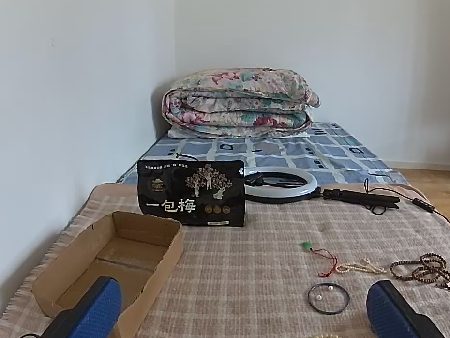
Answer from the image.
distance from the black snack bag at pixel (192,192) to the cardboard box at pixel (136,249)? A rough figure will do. About 17 cm.
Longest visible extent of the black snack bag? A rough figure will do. About 24 cm.
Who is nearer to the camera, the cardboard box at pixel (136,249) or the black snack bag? The cardboard box.
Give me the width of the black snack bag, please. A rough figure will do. About 14 cm.
